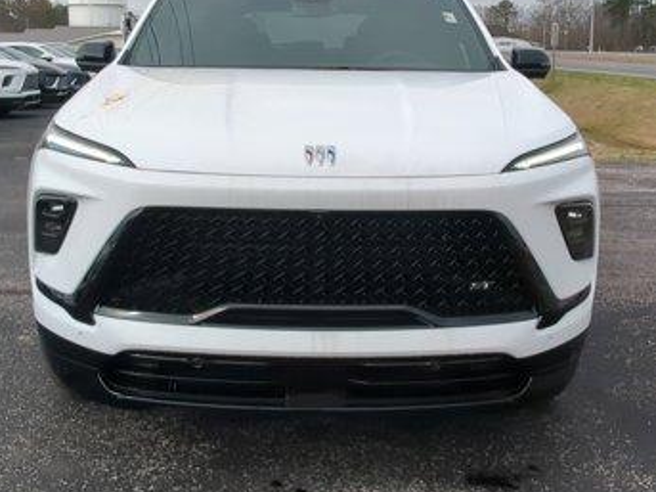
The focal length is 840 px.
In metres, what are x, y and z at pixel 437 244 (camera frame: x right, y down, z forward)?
(0.31, -0.01, 2.44)

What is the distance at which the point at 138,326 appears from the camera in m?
2.42

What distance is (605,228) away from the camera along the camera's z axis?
6.72m

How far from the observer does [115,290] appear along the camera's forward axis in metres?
2.47

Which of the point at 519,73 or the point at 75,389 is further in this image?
the point at 519,73

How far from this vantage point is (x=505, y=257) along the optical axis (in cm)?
248

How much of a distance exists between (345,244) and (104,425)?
4.36 feet

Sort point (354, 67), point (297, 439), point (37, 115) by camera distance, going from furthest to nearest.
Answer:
point (37, 115)
point (354, 67)
point (297, 439)

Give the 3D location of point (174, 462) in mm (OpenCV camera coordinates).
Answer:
(-525, 741, 2899)

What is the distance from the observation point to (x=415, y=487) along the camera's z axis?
278 cm

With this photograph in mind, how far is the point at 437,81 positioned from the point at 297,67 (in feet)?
2.04

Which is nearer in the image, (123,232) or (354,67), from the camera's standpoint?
(123,232)

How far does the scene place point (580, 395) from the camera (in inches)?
136

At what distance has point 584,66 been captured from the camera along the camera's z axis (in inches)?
1821

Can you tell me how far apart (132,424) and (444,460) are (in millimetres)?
1159

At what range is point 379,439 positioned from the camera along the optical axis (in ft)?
10.1

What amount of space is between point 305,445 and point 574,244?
1190mm

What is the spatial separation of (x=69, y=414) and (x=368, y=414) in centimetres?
134

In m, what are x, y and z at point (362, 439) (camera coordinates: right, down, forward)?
(0.13, 0.71, 3.09)

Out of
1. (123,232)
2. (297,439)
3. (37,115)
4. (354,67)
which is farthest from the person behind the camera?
(37,115)

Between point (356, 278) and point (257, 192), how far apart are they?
38 cm

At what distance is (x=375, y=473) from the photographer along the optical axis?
2.86 meters

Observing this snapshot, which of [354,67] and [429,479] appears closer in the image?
[429,479]
